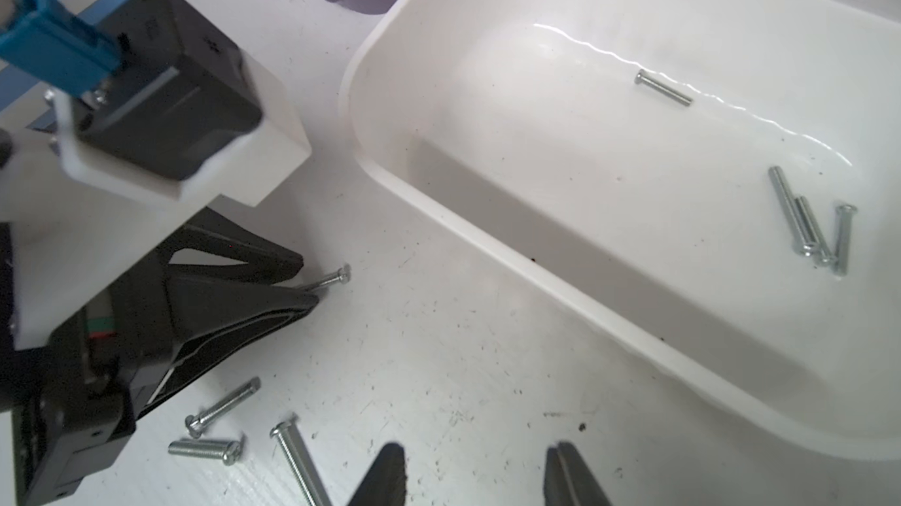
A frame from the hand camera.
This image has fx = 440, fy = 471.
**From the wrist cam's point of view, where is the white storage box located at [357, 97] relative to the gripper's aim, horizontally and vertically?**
You'd go 5.3 cm to the left and 4.3 cm up.

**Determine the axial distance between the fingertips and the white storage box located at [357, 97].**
Roughly 13.7 cm.

